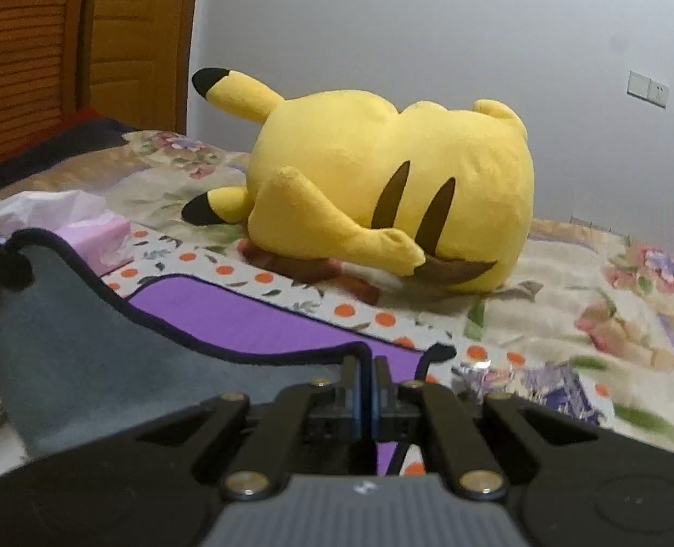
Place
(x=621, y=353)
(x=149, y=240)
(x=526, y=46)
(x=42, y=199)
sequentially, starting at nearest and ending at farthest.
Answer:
(x=42, y=199)
(x=621, y=353)
(x=149, y=240)
(x=526, y=46)

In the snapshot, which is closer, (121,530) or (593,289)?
(121,530)

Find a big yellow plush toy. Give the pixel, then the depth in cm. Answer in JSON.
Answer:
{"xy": [392, 187], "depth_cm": 44.8}

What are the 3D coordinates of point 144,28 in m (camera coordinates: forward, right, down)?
(1.336, -0.847, -1.039)

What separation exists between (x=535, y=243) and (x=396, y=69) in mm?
1034

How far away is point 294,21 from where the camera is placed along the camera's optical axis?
1.418m

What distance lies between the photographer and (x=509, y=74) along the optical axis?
120.7 cm

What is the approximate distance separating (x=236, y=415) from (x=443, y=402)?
0.047m

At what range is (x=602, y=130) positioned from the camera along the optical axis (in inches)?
44.89

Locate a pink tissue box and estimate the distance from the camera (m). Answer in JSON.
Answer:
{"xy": [94, 237], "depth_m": 0.368}

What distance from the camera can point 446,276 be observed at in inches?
17.26

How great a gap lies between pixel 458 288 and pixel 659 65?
4.404ft

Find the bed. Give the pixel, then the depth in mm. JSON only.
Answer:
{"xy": [292, 303], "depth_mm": 403}

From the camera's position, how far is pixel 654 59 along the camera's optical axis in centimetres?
93.2

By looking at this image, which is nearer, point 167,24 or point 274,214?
point 274,214

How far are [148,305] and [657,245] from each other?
166.2cm

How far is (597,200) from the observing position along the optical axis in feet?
4.098

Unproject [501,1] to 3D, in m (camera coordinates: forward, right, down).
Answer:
(1.095, 0.568, -0.978)

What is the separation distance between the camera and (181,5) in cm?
144.3

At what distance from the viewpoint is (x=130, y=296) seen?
36.8cm
